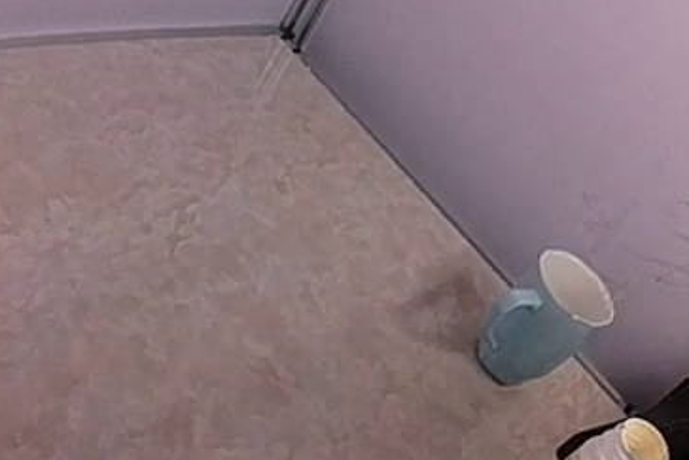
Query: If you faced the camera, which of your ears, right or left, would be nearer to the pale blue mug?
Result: Left
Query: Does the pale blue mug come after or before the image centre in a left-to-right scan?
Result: After
